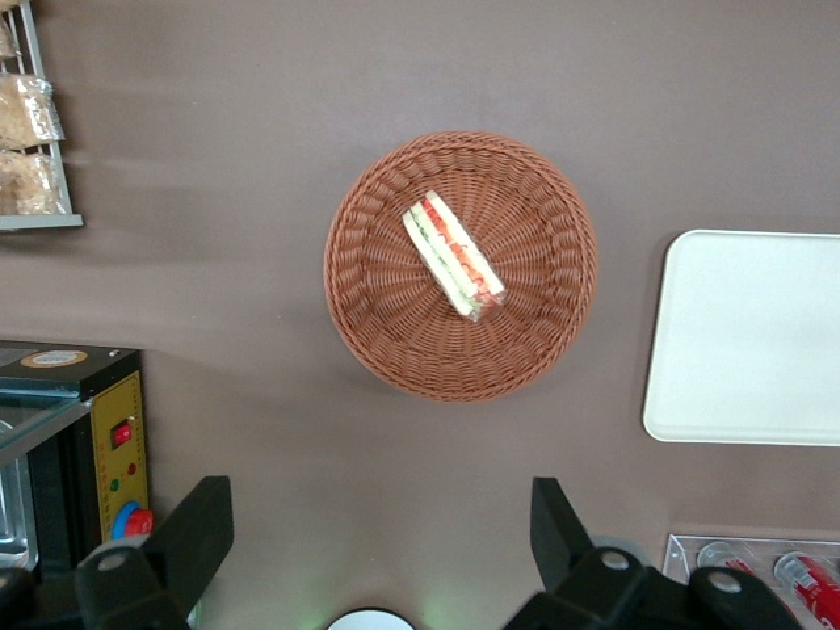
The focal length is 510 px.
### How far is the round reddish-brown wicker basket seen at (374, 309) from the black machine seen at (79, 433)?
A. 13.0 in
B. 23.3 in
A

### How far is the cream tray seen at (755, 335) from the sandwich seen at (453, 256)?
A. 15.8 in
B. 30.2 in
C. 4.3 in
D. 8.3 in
A

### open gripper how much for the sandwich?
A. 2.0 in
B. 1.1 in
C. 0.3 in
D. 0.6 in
A

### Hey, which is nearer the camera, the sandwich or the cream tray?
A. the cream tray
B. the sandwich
B

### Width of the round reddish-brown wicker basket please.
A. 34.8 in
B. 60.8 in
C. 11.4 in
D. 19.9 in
C

